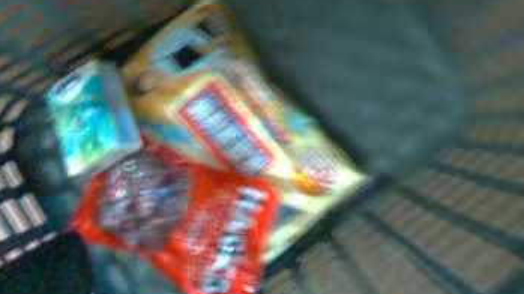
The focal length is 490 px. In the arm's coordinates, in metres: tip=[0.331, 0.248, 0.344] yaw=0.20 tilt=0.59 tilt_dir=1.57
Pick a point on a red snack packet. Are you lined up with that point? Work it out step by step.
Red snack packet: pixel (209, 255)
Going straight down, the gripper lands at: (282, 171)
Gap right in the image ≈ -0.054 m
Gap up in the image ≈ -0.063 m
Image right, in the arm's axes = (cos(yaw), sin(yaw)) = (cos(0.20), sin(0.20)) = (0.980, 0.199)
Image up, in the arm's axes = (-sin(yaw), cos(yaw)) = (-0.199, 0.980)
Move = gap right × image right + gap up × image up = -0.054 × (0.980, 0.199) + (-0.063) × (-0.199, 0.980) = (-0.040, -0.072) m
Target = tip + move = (0.331, 0.248) + (-0.040, -0.072) = (0.291, 0.176) m
Distance to move = √((-0.040)² + (-0.072)²) = 0.082 m
Lined up (within 0.02 m)? 0.082 ≥ 0.02, so no
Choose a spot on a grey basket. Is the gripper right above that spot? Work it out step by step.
Grey basket: pixel (497, 9)
Going straight down, the gripper lands at: (282, 171)
Gap right in the image ≈ 0.149 m
Gap up in the image ≈ 0.119 m
Image right, in the arm's axes = (cos(yaw), sin(yaw)) = (cos(0.20), sin(0.20)) = (0.980, 0.199)
Image up, in the arm's axes = (-sin(yaw), cos(yaw)) = (-0.199, 0.980)
Move = gap right × image right + gap up × image up = 0.149 × (0.980, 0.199) + 0.119 × (-0.199, 0.980) = (0.122, 0.146) m
Target = tip + move = (0.331, 0.248) + (0.122, 0.146) = (0.453, 0.394) m
Distance to move = √(0.122² + 0.146²) = 0.190 m
Lined up (within 0.02 m)? 0.190 ≥ 0.02, so no
